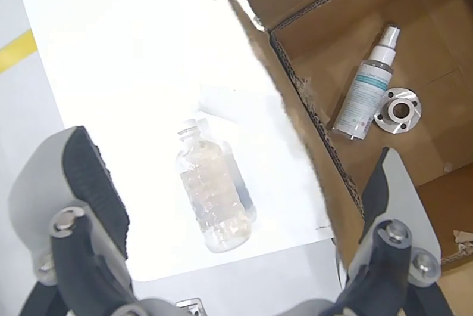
the white spray bottle at pixel <370, 87> distance from lens: 33.3 centimetres
estimated width of the round metal flange at pixel <398, 109>: 4.7 centimetres
the white worktop at pixel <134, 27> vs the round metal flange at pixel <398, 109> closest: the round metal flange
